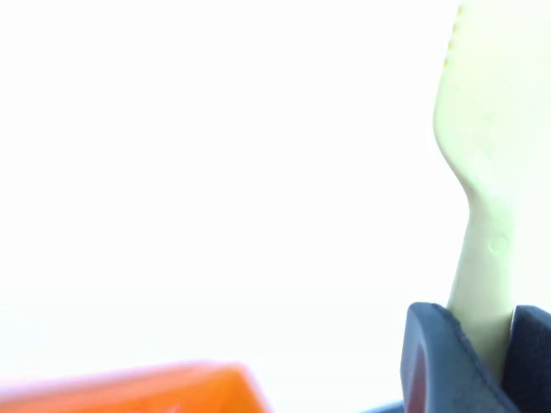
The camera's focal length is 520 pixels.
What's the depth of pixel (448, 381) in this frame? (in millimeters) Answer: The depth at pixel (448, 381) is 81 millimetres.
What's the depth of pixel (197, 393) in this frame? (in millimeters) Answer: The depth at pixel (197, 393) is 363 millimetres.
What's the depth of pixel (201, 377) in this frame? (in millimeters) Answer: The depth at pixel (201, 377) is 366 millimetres.
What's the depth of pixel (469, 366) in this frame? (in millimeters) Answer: The depth at pixel (469, 366) is 85 millimetres.
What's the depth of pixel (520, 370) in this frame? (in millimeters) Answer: The depth at pixel (520, 370) is 106 millimetres.
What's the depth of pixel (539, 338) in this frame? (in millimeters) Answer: The depth at pixel (539, 338) is 99 millimetres.
